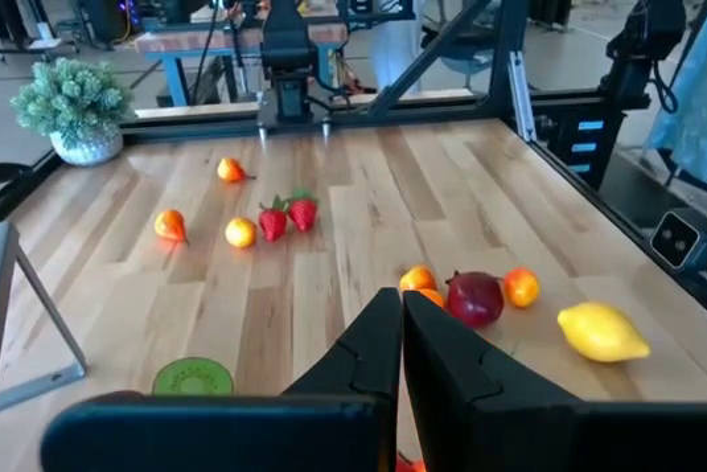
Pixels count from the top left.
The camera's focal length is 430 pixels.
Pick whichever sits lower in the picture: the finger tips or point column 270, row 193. The finger tips are lower in the picture.
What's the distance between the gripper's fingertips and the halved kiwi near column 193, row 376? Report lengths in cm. Estimated at 23.2cm.
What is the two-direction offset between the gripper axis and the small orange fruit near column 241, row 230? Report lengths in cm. Move 13.8cm left and 9.0cm down.
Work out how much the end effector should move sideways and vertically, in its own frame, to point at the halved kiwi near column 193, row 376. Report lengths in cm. Move 12.4cm left and 13.1cm down.
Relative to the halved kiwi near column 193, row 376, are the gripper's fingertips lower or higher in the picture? The gripper's fingertips are higher in the picture.
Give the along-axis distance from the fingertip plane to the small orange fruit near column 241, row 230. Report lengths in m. Around 0.336m to go.
